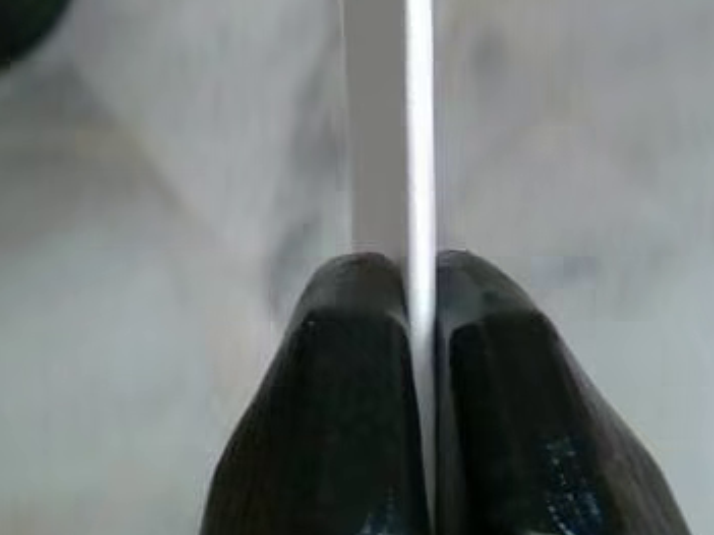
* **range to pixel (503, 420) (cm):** 6.5
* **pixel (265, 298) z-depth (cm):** 74.9
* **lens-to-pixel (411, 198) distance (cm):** 8.1
